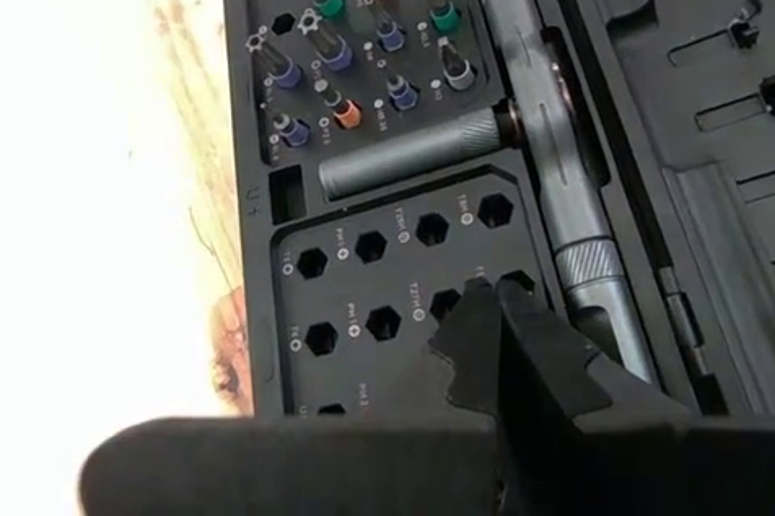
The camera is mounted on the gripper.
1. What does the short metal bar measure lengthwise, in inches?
Roughly 1.8 inches at its longest.
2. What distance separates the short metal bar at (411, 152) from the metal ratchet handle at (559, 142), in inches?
Straight line: 1.3 inches.
